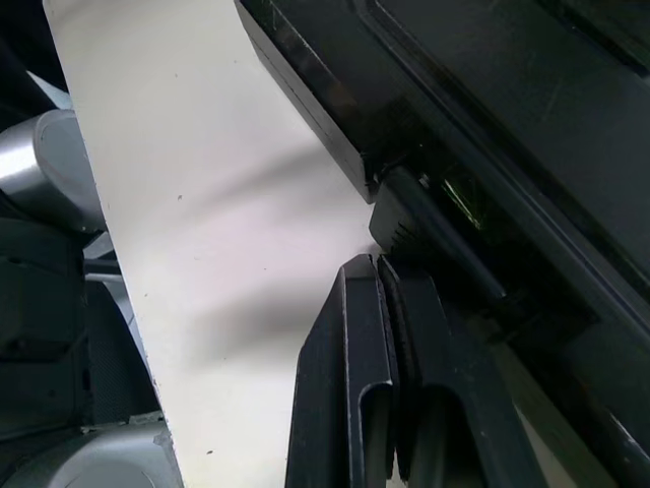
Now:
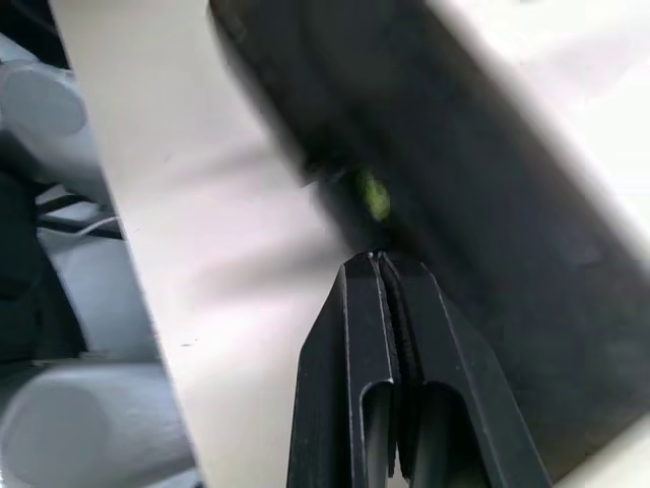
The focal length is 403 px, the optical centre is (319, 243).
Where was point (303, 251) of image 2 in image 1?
hidden
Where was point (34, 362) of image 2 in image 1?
[82, 429]
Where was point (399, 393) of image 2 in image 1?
on the gripper
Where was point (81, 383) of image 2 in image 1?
[126, 455]
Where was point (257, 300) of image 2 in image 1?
hidden
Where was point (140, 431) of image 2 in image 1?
out of view
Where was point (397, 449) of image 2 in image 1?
on the gripper
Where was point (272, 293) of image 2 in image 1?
hidden
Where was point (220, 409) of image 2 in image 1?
out of view
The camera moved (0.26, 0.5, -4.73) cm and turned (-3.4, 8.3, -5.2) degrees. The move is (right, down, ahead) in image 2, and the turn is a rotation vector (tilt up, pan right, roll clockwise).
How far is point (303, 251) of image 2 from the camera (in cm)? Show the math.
Match in image 1: hidden, so can't triangulate
Depth by eye ≈ 15.3 cm
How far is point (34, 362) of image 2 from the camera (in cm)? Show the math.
Match in image 1: (82, 429)
Lens distortion: small
Without the rotation = (82, 429) rotated by (3.4, -8.3, 5.2) degrees = (-14, 392)
Parallax in x = -14 - 34 = -48 px
Pixels from centre = -14 - 319 = -333 px
Depth = (focal length · move right - pixels from centre · move ahead) / parallax = (403 · 0.26 - (-333) · (-4.73)) / (-48) = (104.78 - 1575.09) / (-48) = -1470.31 / (-48) = 30.6 cm
